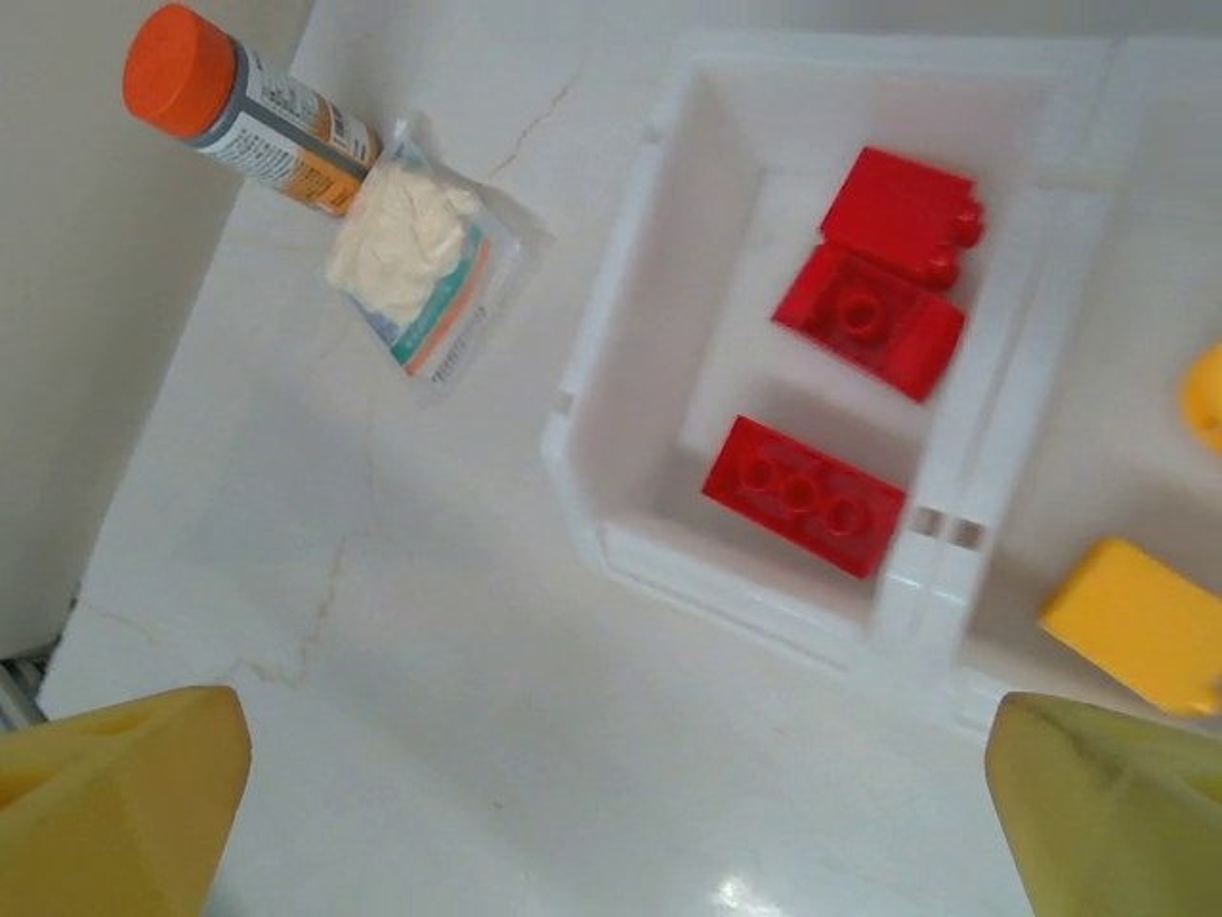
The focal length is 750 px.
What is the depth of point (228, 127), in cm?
32.8
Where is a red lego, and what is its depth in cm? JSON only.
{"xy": [791, 488], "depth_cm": 25.4}
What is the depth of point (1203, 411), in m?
0.21
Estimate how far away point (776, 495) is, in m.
0.26
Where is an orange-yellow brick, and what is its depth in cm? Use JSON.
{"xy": [1148, 625], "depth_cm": 19.7}
